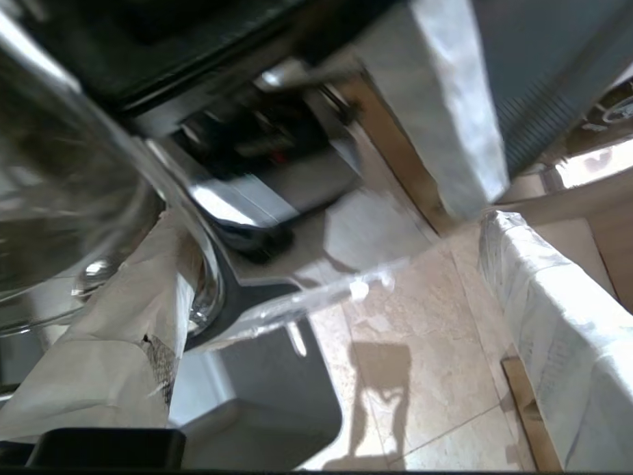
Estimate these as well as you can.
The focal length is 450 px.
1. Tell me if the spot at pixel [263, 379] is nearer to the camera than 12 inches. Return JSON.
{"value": false}
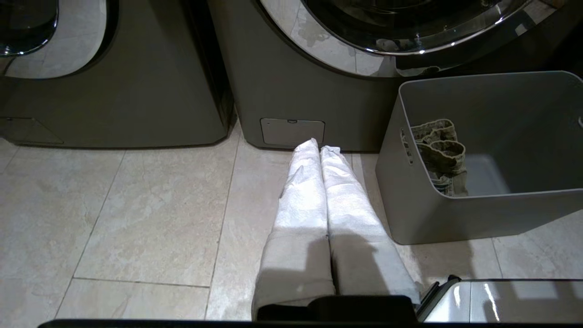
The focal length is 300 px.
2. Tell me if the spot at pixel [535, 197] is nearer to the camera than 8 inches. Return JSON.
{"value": false}
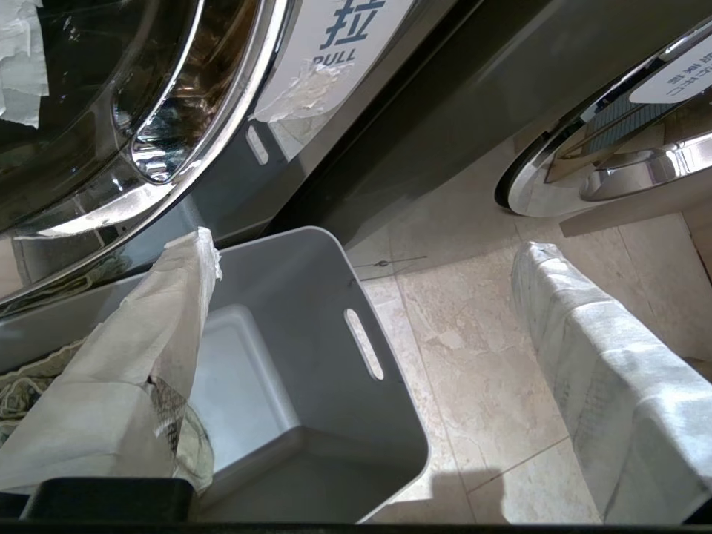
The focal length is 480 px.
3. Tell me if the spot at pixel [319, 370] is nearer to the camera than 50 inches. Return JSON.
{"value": true}
